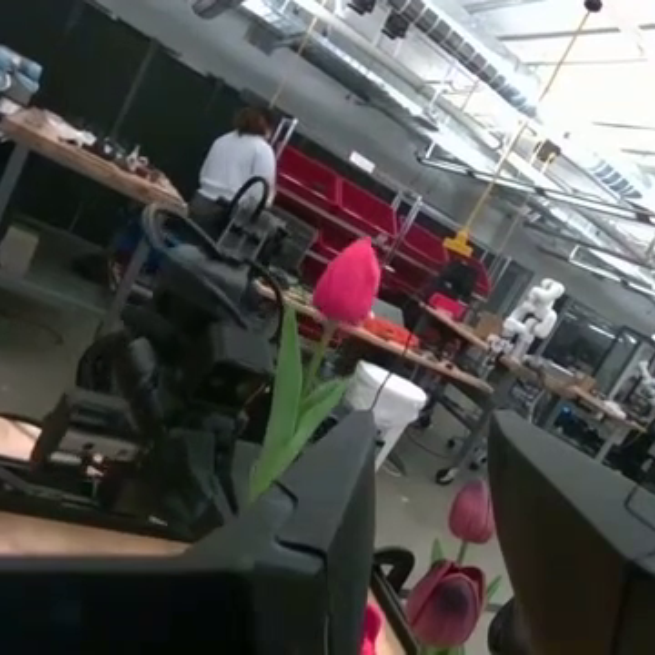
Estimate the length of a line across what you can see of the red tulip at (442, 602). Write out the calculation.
Real span ≈ 3.4 cm
Edge pixels: (415, 588), (478, 620)
Span in the image = sqrt((478 - 415)^2 + (620 - 588)^2) = 71 px
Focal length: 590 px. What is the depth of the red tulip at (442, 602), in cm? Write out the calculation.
Distance = focal length * real span / span in the image = 590 * 3.4 / 71 = 28.3 cm
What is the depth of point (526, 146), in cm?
518.6
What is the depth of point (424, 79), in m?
4.782
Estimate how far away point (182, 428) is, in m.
0.347
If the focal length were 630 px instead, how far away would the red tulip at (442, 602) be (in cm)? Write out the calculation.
Distance = focal length * real span / span in the image = 630 * 3.4 / 71 = 30.2 cm
